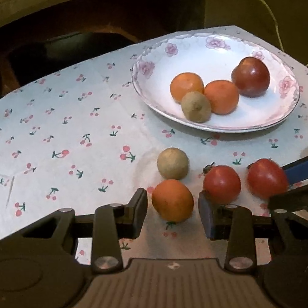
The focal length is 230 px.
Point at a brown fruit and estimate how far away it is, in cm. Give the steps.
Location: (172, 163)
Edge pixels: (156, 162), (189, 164)
Apparent size = √((189 − 156)² + (164 − 162)²) = 33 px
Actual size ≈ 2.5 cm
Distance = focal length × actual size ÷ apparent size = 230 × 2.5 ÷ 33 = 17.4 cm
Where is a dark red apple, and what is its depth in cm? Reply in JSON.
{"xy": [250, 77], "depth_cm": 21.8}
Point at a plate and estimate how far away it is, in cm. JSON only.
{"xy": [290, 100], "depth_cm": 20.7}
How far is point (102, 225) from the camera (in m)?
0.086
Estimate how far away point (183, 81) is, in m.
0.213
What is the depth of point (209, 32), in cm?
36.5
